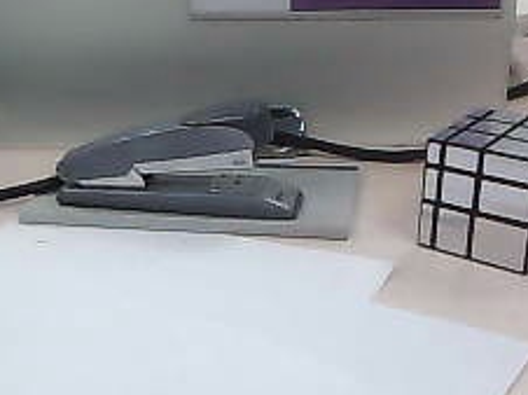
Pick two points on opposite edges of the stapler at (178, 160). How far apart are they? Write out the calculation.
Actual size: about 5.0 cm
Opposite edges: (177, 214), (180, 120)
Size in the image = sqrt((180 - 177)^2 + (214 - 120)^2) = 94 px
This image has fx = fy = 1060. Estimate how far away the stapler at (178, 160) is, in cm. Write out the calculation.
Distance = focal length * actual size / size in the image = 1060 * 5.0 / 94 = 56.4 cm
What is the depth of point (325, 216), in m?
0.560
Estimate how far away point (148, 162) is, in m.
0.572
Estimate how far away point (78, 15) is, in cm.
64.6
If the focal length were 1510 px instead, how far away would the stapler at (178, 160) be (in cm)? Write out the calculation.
Distance = focal length * actual size / size in the image = 1510 * 5.0 / 94 = 80.3 cm
